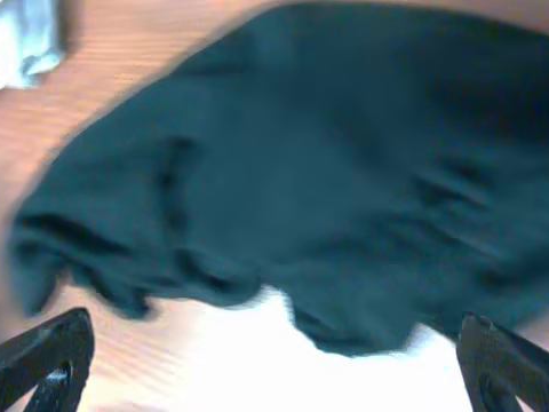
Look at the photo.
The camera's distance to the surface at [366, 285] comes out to 0.219m.
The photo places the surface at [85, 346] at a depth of 0.091m.
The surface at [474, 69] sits 0.218m from the camera.
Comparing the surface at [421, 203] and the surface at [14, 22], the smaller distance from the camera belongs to the surface at [421, 203].
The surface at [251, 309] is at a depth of 0.284m.
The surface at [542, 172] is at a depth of 0.198m.
